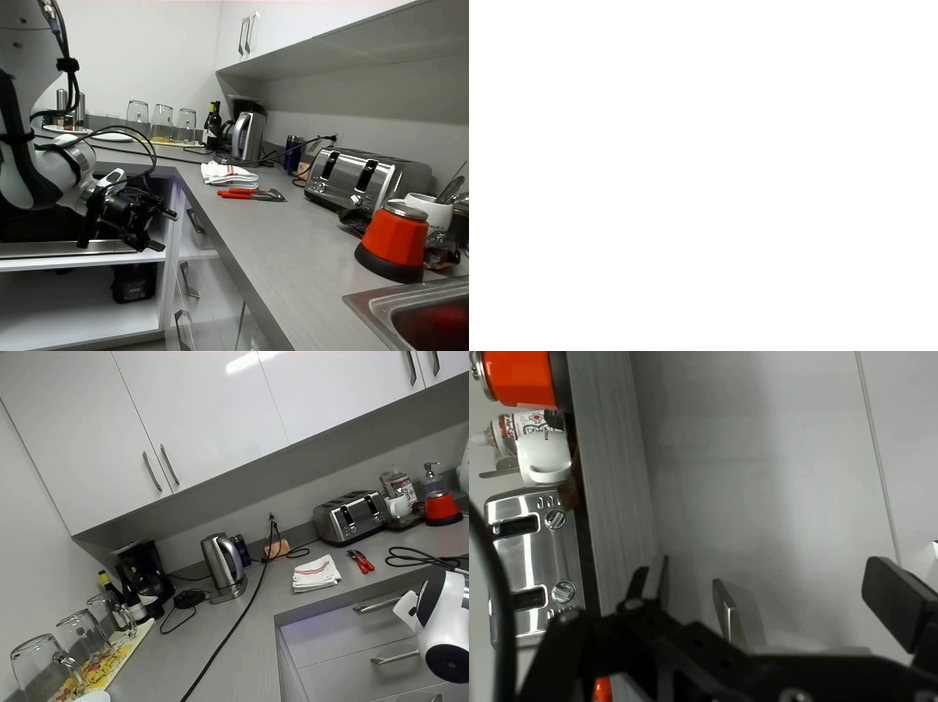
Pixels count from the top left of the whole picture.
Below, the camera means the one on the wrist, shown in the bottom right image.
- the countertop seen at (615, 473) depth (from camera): 215 mm.
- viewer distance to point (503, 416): 717 mm.
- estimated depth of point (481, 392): 784 mm.
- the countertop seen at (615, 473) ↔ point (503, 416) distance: 641 mm.
